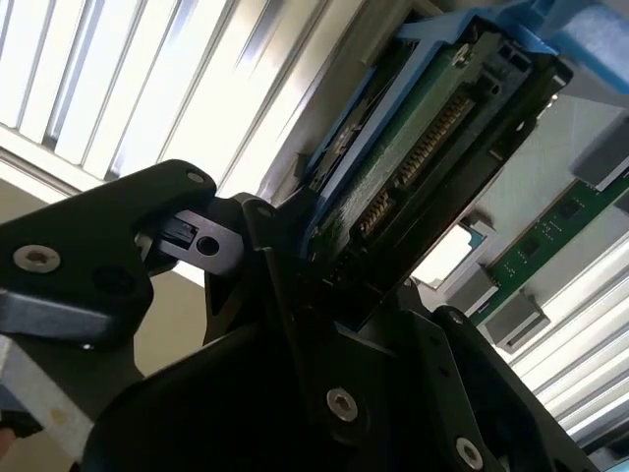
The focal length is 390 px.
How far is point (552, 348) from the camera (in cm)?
28.7
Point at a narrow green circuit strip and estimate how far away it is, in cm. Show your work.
Pixel: (582, 204)
Edge pixels: (531, 226), (556, 253)
Apparent span = √((556 − 531)² + (253 − 226)²) = 37 px
True span ≈ 2.0 cm
Distance = focal length × true span ÷ apparent span = 390 × 2.0 ÷ 37 = 21.1 cm
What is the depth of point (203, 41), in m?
0.205
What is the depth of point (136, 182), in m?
0.097
